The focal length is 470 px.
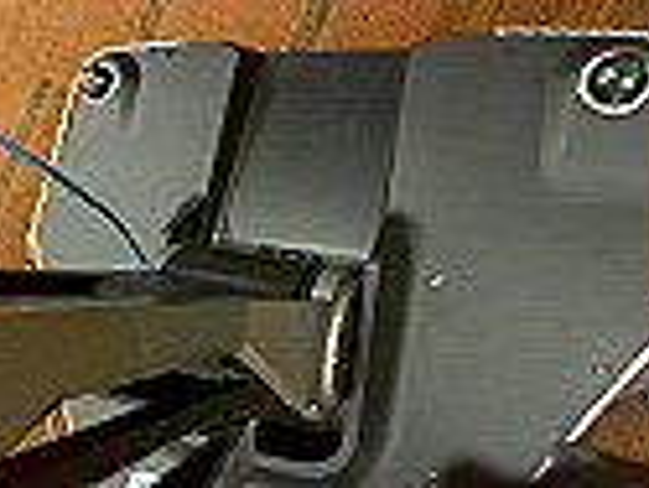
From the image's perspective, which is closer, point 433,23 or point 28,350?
point 28,350

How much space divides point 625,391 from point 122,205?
506 mm

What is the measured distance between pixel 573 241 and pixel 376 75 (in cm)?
24.1

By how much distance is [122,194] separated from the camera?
0.521 metres

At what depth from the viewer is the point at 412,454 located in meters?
0.369

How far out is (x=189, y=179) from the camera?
1.637ft

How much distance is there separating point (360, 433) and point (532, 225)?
220 millimetres

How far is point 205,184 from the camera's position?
493 millimetres

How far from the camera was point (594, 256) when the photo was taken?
367 millimetres

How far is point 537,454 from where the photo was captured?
355 mm

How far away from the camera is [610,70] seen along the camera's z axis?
383mm

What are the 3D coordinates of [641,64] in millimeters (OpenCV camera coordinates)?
(257, -146, 376)

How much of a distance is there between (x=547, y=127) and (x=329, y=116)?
203 millimetres

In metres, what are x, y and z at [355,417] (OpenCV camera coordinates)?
(0.025, 0.140, 0.377)

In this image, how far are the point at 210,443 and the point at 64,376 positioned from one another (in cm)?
7.2

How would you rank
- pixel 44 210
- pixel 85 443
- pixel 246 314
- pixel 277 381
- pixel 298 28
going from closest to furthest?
pixel 85 443 < pixel 246 314 < pixel 277 381 < pixel 44 210 < pixel 298 28

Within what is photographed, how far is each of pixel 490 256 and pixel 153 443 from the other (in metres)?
0.289

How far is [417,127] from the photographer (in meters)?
0.424

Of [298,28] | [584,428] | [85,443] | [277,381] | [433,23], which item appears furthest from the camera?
[298,28]

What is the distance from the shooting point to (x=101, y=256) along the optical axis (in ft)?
1.738

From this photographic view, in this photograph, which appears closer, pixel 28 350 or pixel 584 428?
pixel 28 350

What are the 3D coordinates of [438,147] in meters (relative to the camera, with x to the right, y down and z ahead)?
(0.102, -0.086, 0.415)

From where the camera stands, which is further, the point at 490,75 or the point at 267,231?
the point at 267,231
